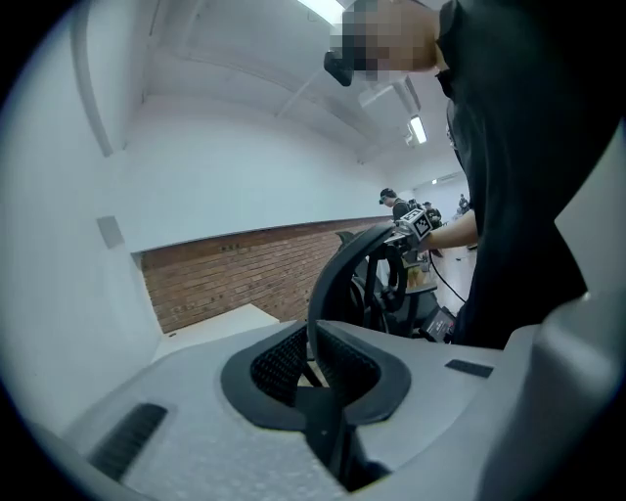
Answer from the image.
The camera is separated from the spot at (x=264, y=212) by 5 ft.
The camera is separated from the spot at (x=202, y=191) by 4 ft.
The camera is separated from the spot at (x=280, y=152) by 6 ft.
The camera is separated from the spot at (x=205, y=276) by 4 ft.
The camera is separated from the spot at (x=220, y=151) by 4 ft.
